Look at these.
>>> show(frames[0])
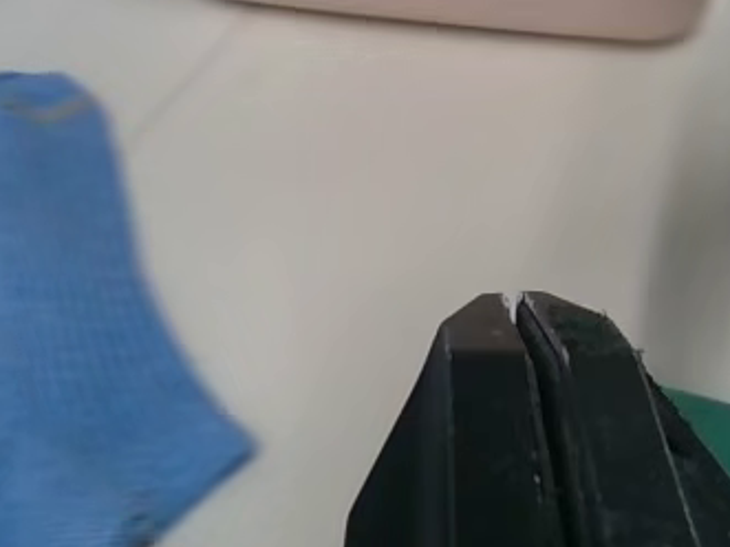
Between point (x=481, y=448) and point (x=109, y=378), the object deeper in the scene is point (x=109, y=378).
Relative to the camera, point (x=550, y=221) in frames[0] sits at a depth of eleven inches.
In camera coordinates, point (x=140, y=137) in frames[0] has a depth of thirteen inches.
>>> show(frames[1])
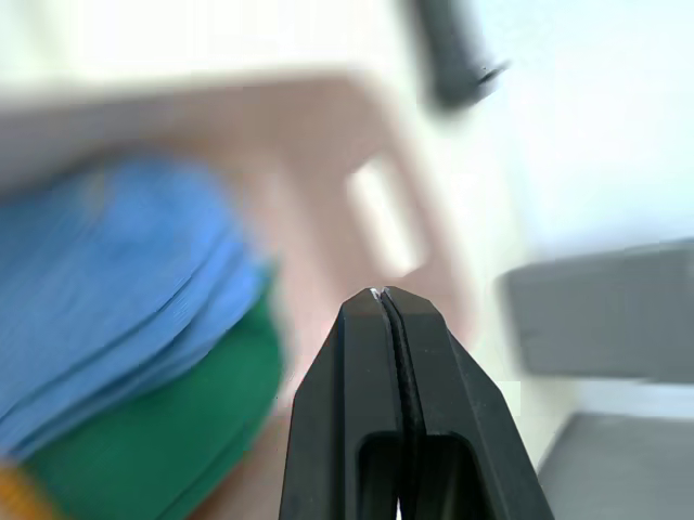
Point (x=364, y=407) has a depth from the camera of two inches.
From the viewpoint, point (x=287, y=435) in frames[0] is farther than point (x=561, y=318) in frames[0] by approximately six inches.
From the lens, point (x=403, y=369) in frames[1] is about three inches away.
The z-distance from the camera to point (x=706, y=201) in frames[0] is eleven inches.
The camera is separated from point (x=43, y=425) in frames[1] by six inches.
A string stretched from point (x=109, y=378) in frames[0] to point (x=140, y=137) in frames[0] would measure five inches.
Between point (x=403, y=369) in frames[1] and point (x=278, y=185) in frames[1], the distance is nine inches.
